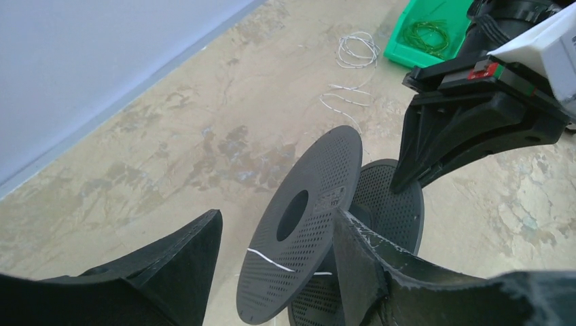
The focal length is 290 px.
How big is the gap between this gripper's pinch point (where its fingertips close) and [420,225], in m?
0.12

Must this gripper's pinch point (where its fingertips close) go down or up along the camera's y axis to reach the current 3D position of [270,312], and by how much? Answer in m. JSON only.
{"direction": "down", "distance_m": 0.076}

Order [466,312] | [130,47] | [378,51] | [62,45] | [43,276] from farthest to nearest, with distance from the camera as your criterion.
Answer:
[378,51], [130,47], [62,45], [43,276], [466,312]

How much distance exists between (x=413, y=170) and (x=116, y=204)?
1.245 ft

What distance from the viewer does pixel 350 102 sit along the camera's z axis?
19.87 inches

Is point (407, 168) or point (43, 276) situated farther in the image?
point (43, 276)

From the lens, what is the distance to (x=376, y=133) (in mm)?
476

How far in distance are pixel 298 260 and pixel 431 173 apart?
0.418 feet

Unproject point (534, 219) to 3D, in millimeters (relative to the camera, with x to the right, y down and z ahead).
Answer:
(349, 77, 416)

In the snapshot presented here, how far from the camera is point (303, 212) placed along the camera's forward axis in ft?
0.78

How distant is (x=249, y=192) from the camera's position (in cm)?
41.6

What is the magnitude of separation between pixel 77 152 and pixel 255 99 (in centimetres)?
28.5

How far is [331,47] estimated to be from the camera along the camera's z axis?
57.1cm

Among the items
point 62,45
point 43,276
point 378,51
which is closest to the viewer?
point 43,276

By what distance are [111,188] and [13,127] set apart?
0.16 meters

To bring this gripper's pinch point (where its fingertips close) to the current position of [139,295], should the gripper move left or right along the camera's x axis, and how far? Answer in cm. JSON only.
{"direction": "left", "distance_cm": 2.7}

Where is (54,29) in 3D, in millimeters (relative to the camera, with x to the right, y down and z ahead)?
(-311, -178, 378)

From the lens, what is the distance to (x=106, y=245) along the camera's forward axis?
37.1 cm

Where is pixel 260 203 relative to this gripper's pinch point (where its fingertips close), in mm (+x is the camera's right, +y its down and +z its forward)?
(-37, 27, 260)

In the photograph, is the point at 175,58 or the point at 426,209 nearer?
the point at 426,209

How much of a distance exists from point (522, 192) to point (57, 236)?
0.66 metres

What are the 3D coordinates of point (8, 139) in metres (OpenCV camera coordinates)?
(-0.396, -0.037, 0.403)

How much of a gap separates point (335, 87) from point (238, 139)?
0.20 metres

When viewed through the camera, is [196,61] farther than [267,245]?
Yes

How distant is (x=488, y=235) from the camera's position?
401mm

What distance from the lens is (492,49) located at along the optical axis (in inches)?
7.34

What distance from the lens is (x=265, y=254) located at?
0.836 ft
